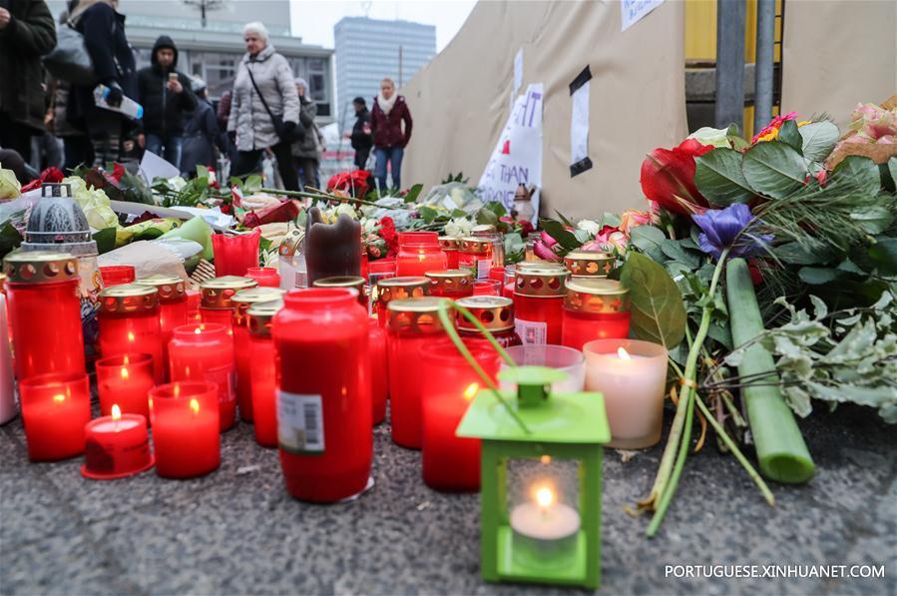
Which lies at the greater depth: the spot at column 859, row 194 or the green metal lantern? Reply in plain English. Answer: That would be the spot at column 859, row 194.
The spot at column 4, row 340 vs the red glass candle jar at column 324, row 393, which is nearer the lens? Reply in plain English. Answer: The red glass candle jar at column 324, row 393, I think.
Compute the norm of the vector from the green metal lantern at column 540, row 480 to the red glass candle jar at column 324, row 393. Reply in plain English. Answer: About 14.7 centimeters, straight-line.
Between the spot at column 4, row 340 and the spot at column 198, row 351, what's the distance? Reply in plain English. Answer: The distance is about 15.6 centimeters.
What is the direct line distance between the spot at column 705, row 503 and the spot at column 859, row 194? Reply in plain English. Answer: 27.6 centimeters or so.
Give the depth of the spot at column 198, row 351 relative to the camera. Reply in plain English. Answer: 62.9 centimeters from the camera.
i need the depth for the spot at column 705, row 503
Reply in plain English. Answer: Somewhere near 57.2 centimeters.
